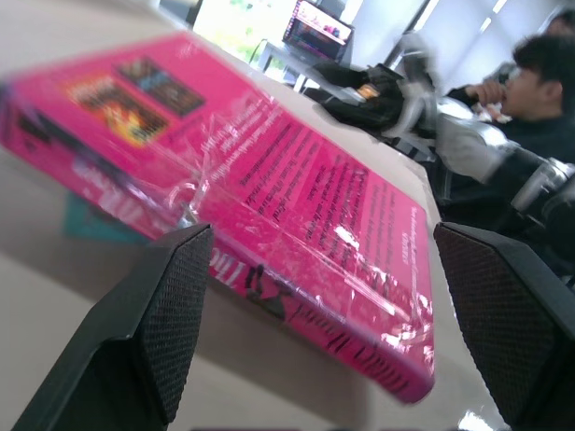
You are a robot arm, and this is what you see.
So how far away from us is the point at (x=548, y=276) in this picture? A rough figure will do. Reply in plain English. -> 68 millimetres or so.
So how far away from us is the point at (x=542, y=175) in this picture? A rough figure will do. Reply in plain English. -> 374 millimetres or so.
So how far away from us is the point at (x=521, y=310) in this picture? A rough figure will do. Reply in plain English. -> 66 millimetres or so.
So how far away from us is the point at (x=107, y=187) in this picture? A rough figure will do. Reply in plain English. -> 169 millimetres or so.
